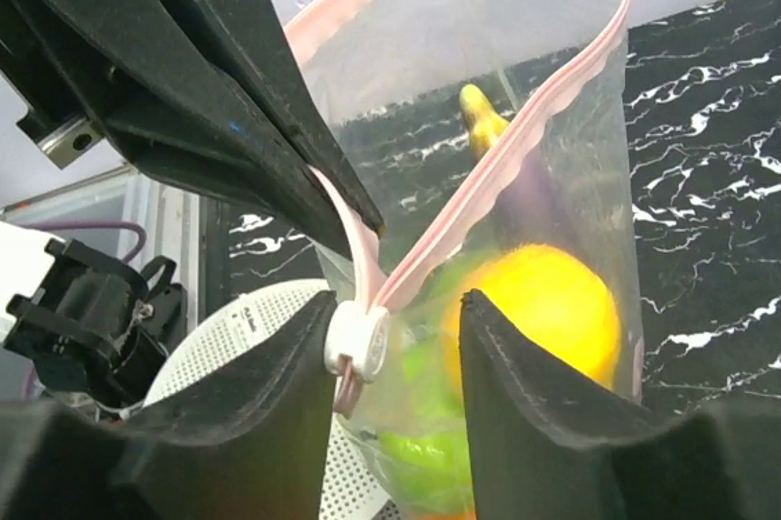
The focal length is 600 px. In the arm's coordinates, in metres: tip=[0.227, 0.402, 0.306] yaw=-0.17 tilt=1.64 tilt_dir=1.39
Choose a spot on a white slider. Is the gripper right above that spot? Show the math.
White slider: at (358, 341)
Spot straight below the gripper: (397, 301)
Error right in the picture ≈ -0.005 m
Error up in the picture ≈ -0.021 m
Picture right, in the arm's axes = (cos(yaw), sin(yaw)) = (cos(-0.17), sin(-0.17)) = (0.986, -0.169)
Picture up, in the arm's axes = (-sin(yaw), cos(yaw)) = (0.169, 0.986)
Move = error right · picture right + error up · picture up = -0.005 · (0.986, -0.169) + (-0.021) · (0.169, 0.986) = (-0.008, -0.020) m
Target = tip + move = (0.227, 0.402) + (-0.008, -0.020) = (0.219, 0.382) m
Distance to move = √((-0.008)² + (-0.020)²) = 0.022 m
Lined up (within 0.02 m)? 0.022 ≥ 0.02, so no
